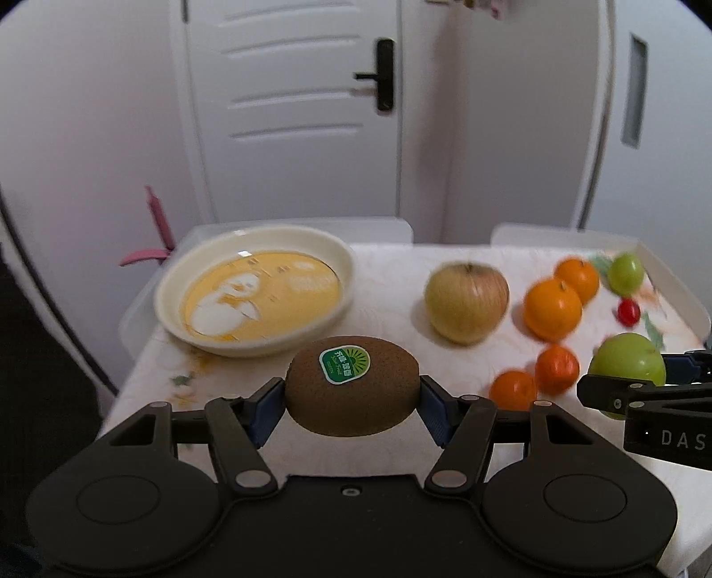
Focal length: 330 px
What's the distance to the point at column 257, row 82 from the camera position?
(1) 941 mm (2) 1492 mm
1
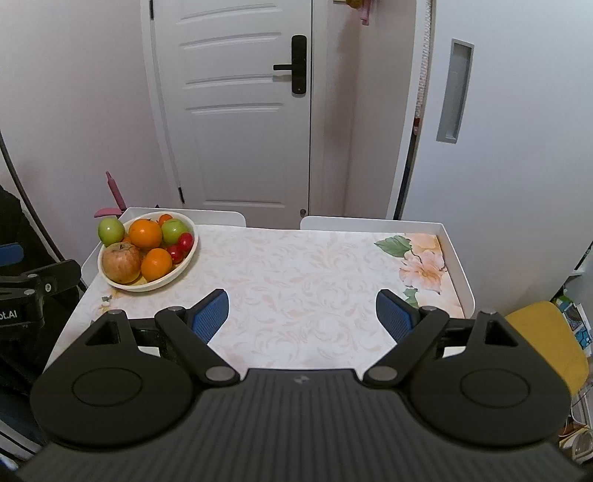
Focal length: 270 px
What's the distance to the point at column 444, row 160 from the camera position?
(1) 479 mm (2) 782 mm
1
